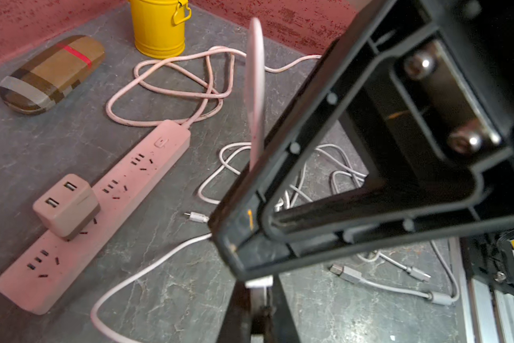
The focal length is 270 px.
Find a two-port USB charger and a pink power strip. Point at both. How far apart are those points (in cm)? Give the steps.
Two-port USB charger: at (66, 204), depth: about 23.4 cm
Pink power strip: at (124, 182), depth: about 30.7 cm
Offset across the image: about 1.6 cm
Depth offset = 30.7 - 23.4 = 7.3 cm
Distance = sqrt(offset across the image^2 + depth offset^2) = sqrt(1.6^2 + 7.3^2) = 7.5 cm
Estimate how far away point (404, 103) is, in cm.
7.3
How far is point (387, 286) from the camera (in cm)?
32.3
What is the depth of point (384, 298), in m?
0.314
